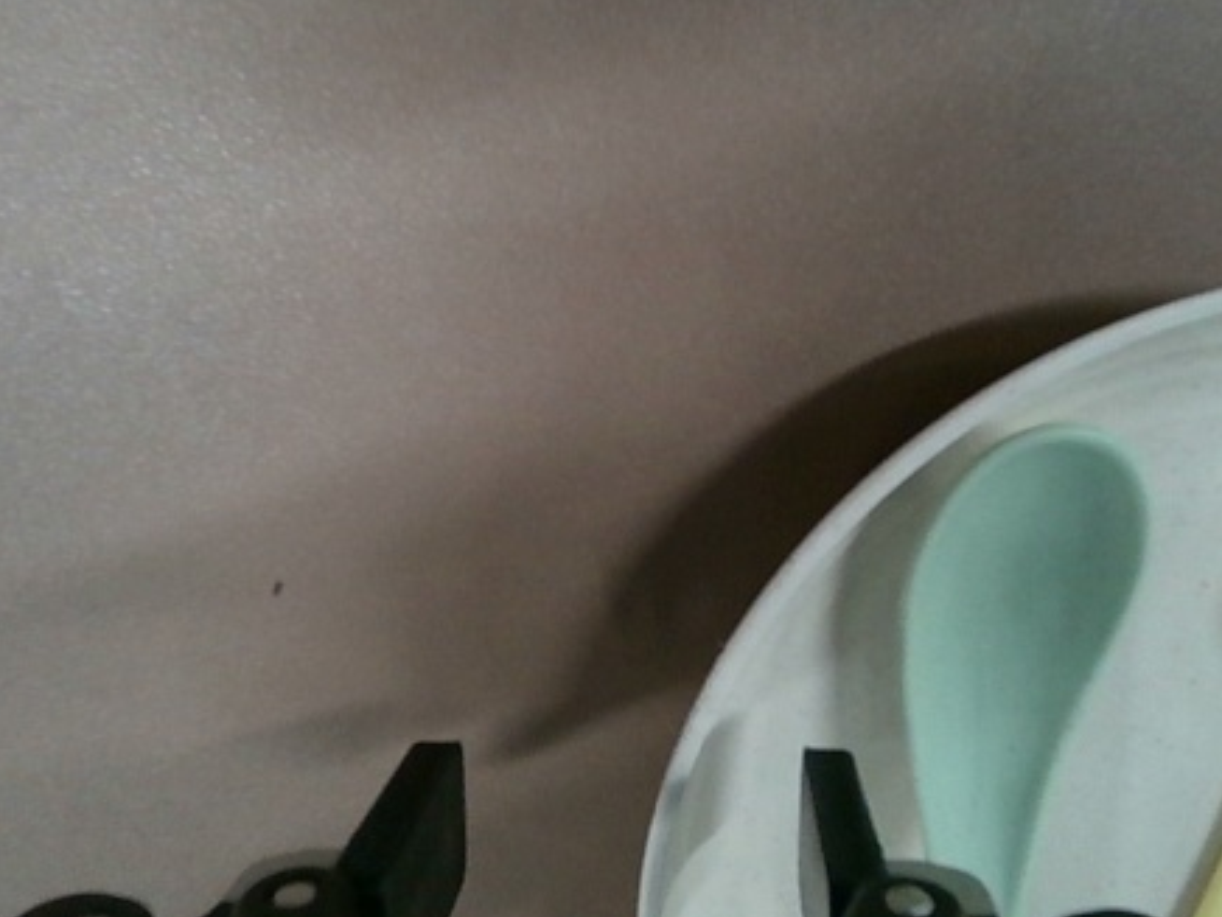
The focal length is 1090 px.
Looking at this picture, how long is the spoon at 1030,559? Report lengths in millimetres. Tell me briefly. Answer: Approximately 73 millimeters.
What is the depth value of the spoon at 1030,559? Report lengths in millimetres. Answer in a sentence. Answer: I'd say 171 millimeters.
